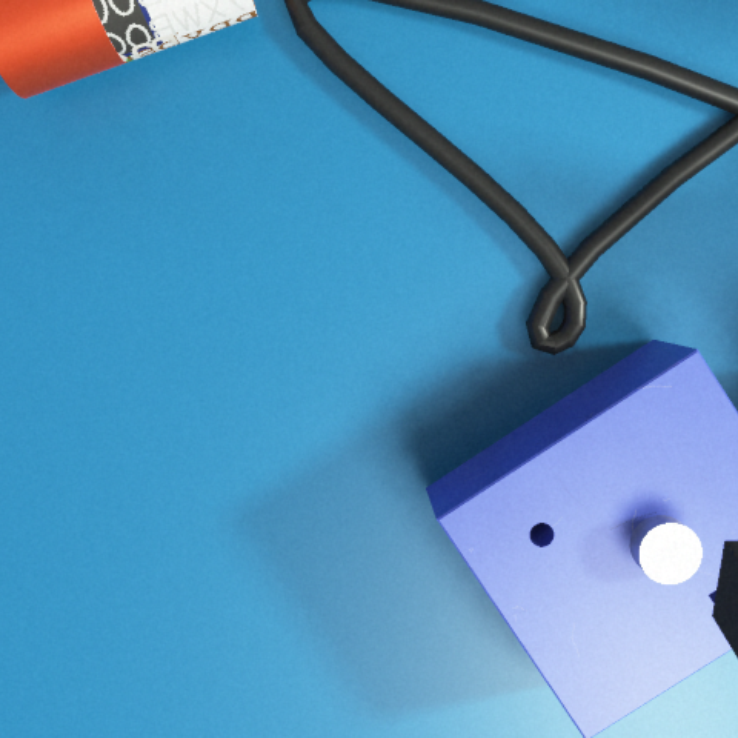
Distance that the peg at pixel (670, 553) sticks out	8 mm
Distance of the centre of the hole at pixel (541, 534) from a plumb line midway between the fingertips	54 mm
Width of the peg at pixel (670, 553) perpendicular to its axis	14 mm
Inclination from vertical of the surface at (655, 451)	90 degrees
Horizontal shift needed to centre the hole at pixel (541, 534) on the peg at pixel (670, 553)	28 mm
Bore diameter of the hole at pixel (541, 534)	6 mm
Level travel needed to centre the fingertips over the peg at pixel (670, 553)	79 mm
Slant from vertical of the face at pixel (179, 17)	32 degrees
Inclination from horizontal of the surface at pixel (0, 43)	29 degrees
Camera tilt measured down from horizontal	84 degrees
